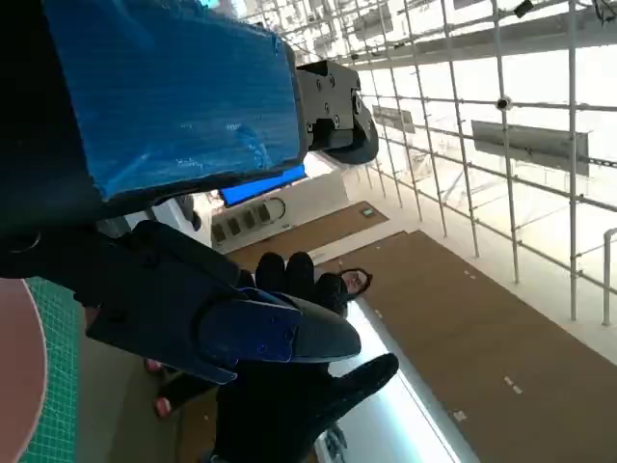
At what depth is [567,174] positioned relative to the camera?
237.9cm

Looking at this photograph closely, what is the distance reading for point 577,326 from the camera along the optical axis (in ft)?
7.501

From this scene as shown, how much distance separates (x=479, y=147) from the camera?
10.023 ft

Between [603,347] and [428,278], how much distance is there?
118.5 cm

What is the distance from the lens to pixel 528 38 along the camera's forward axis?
2.200 m

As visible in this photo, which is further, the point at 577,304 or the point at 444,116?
the point at 444,116

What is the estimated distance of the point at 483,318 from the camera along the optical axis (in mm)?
2470

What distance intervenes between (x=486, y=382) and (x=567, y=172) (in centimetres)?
141.9

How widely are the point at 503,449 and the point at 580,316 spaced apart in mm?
1127

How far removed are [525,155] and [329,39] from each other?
2755mm

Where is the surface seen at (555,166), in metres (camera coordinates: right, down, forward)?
(1.604, -0.437, 2.419)

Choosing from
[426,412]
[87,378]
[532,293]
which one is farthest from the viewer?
[532,293]

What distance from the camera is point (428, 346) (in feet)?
7.827

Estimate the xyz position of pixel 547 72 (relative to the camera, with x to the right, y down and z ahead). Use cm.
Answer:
(141.8, -95.3, 221.2)

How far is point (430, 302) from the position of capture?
2.757m

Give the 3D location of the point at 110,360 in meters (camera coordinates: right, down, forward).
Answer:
(-0.947, 0.607, 1.805)

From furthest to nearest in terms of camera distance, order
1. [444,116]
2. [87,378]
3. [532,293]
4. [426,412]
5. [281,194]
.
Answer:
[281,194]
[444,116]
[532,293]
[426,412]
[87,378]

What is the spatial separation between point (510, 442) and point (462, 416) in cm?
23.6

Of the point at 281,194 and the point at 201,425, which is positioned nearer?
the point at 201,425

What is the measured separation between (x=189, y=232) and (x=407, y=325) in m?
1.873

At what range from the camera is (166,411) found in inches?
82.92

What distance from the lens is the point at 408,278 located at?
3.100m

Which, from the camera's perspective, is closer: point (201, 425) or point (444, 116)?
point (201, 425)
